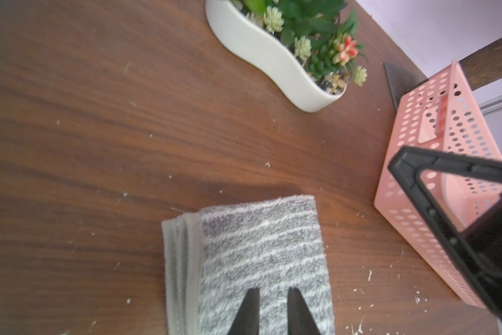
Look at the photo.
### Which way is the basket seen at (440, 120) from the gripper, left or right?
right

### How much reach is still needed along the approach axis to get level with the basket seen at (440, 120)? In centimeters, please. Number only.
18.0

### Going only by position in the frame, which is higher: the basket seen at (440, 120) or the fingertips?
the basket seen at (440, 120)

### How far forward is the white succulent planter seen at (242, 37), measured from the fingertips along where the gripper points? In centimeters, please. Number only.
14.7

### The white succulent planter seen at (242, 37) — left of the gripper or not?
yes

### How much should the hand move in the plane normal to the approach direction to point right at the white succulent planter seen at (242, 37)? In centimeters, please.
left by 2.7 / up by 12.0

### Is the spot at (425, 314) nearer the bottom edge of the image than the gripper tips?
yes

